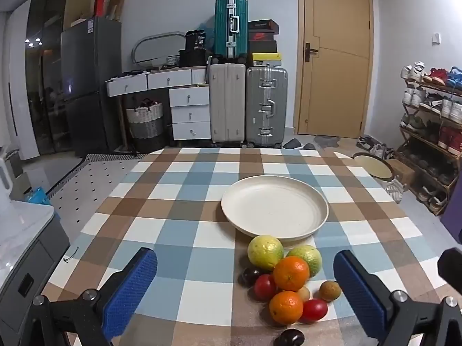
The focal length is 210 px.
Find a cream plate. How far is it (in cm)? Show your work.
Position in the image: (282, 207)
Opposite edges: (221, 199), (327, 215)
Size in the image = sqrt((327 - 221)^2 + (215 - 199)^2) = 107 px
True size ≈ 19.7 cm
Distance = focal length * true size / size in the image = 210 * 19.7 / 107 = 38.7 cm
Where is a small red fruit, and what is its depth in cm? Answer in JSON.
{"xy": [314, 310], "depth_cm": 20.4}
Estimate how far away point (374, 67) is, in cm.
191.8
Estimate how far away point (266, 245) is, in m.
0.27
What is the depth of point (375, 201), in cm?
43.6
